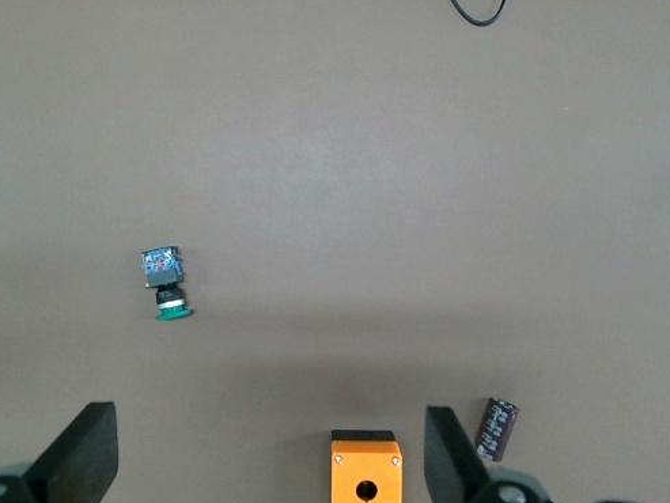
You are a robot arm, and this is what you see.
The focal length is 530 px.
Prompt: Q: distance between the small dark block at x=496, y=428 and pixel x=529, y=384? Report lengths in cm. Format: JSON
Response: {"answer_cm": 6.6}

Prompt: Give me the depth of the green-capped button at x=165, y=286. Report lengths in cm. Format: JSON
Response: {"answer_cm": 57.2}

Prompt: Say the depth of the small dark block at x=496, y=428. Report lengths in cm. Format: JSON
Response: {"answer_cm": 58.8}

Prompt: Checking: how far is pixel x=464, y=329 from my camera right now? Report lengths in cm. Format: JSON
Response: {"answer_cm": 60.7}

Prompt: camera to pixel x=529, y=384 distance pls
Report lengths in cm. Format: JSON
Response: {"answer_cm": 61.2}

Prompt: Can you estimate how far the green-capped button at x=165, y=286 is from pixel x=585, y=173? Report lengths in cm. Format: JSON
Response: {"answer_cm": 48.7}

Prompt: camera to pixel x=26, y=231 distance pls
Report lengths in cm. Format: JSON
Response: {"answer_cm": 58.8}

